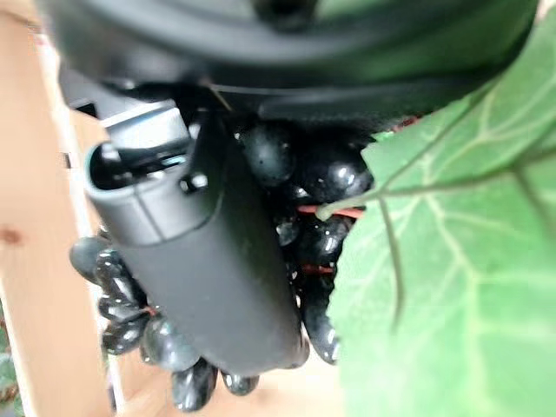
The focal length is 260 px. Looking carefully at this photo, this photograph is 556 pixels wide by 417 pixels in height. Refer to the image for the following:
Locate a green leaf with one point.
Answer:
(451,260)

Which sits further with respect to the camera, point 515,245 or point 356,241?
point 356,241

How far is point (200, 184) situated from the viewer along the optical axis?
0.05 metres

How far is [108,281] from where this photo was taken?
8.8 cm

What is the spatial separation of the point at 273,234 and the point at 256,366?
44mm

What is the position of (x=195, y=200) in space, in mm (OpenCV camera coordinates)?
(-16, -3, 51)

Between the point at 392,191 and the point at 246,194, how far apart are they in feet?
0.12

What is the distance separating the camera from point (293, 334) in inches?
3.31

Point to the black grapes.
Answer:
[317,221]

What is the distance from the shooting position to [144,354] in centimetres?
10.3

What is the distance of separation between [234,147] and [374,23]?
0.04 m

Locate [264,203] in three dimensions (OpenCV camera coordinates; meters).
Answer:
(-0.003, -0.004, 0.078)

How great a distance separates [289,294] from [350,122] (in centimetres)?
5.4

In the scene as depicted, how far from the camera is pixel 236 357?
0.08 m

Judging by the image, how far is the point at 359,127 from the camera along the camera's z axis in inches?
2.88

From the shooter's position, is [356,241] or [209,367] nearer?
[356,241]

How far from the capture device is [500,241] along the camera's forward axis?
0.05m

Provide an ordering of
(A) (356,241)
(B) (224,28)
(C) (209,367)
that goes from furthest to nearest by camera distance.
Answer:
(C) (209,367)
(A) (356,241)
(B) (224,28)

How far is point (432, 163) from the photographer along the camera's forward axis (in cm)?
5.8
